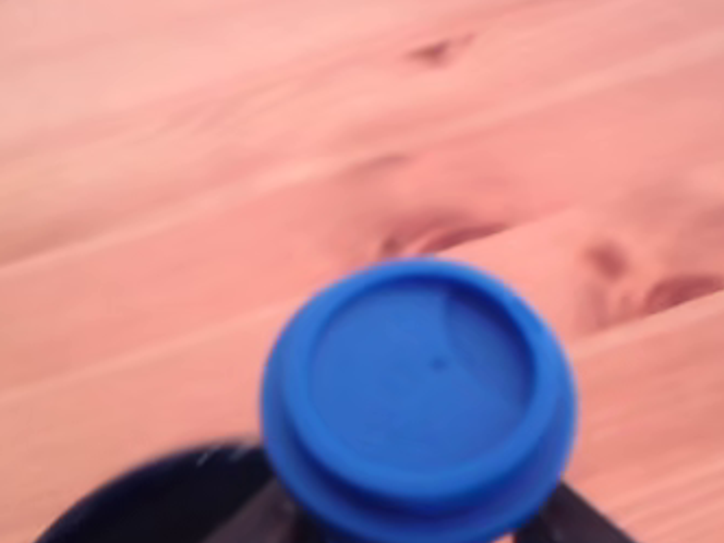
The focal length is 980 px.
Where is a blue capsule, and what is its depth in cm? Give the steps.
Position in the image: (421, 413)
Opposite edges: (304, 305), (522, 523)
Apparent size = sqrt((522 - 304)^2 + (523 - 305)^2) = 308 px
True size: about 3.5 cm
Depth = focal length * true size / apparent size = 980 * 3.5 / 308 = 11.1 cm
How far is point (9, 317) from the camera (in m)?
0.305
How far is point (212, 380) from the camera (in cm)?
29.0
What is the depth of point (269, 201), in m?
0.332
